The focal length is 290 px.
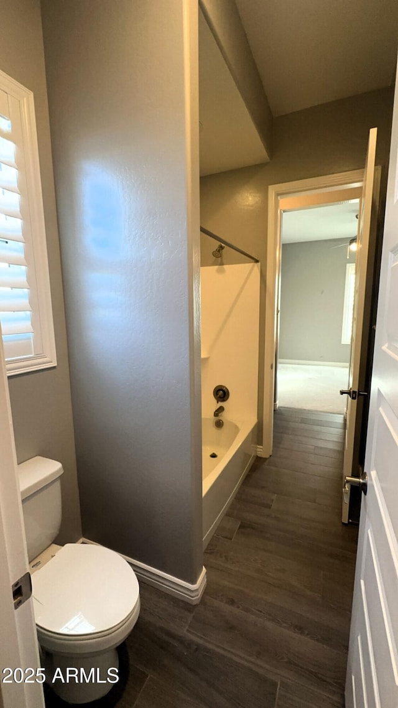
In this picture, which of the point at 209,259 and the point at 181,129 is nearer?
the point at 181,129

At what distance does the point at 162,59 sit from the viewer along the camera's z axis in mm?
1124

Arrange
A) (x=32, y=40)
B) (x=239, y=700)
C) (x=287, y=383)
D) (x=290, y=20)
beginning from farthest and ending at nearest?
(x=287, y=383) > (x=290, y=20) > (x=32, y=40) > (x=239, y=700)

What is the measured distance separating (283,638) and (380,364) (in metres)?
1.33

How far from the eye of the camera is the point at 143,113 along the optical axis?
119cm

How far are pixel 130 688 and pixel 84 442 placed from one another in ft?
3.29

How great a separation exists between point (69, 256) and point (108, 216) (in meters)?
0.30

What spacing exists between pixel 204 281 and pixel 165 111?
1711mm

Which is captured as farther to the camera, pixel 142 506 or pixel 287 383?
pixel 287 383

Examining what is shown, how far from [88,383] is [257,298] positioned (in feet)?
5.51

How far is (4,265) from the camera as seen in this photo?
1252 millimetres

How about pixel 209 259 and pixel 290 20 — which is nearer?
pixel 290 20

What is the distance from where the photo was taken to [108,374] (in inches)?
58.0

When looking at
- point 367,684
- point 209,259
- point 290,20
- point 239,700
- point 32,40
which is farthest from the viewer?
point 209,259

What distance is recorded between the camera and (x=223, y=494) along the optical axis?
2027 mm

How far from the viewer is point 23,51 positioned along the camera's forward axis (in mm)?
1279

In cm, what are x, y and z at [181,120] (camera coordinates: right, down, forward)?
(-7, -89, 112)

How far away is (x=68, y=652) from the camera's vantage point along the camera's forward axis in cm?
97

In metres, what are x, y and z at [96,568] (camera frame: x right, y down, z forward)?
(-0.41, 0.86, 1.18)

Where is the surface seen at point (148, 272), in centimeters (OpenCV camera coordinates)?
(-22, -35, 127)

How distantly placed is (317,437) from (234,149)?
2835 mm

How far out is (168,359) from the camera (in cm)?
130

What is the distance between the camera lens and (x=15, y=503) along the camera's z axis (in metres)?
0.54
